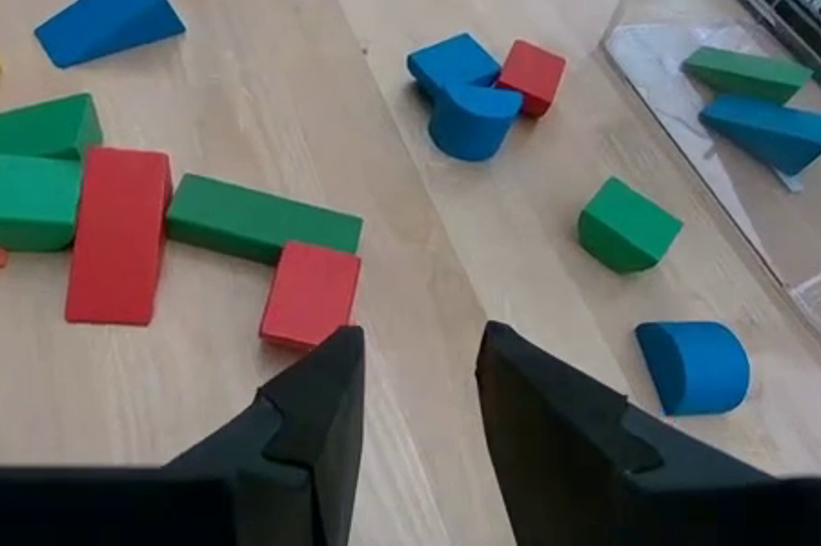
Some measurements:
(1) To put a marker next to the chunky green block at (x=228, y=219) on the side nearest the small red cube at (x=536, y=66), should it go on the left or right of the chunky green block at (x=228, y=219) in the photo?
Options: right | left
Solution: right
(2) Suppose the photo fades out column by column, beginning on the right. Is the green cube at (x=628, y=230) gone before the middle of the picture?
Options: yes | no
Solution: yes
(3) Judged from the camera's view, is the sentence 'the green cube at (x=628, y=230) is not on the gripper's left' false or true?
Options: true | false
Solution: true
(4) To push the small red cube at (x=536, y=66) closer to the chunky green block at (x=228, y=219), which way in the camera image should the gripper shove it, left or right?
Options: right | left
Solution: left
